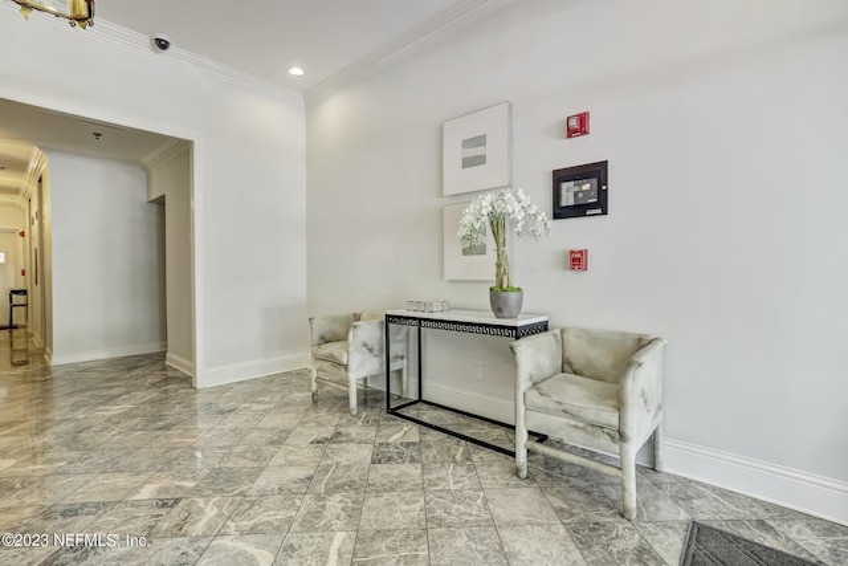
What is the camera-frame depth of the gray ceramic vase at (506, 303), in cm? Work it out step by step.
Edges: (489, 303), (522, 303)
Actual size across the line of sight ≈ 21.7 cm
Size in pixels = 522 - 489 = 33 px
Focal length ≈ 390 px
Depth = focal length × actual size / size in pixels = 390 × 21.7 / 33 = 256.5 cm
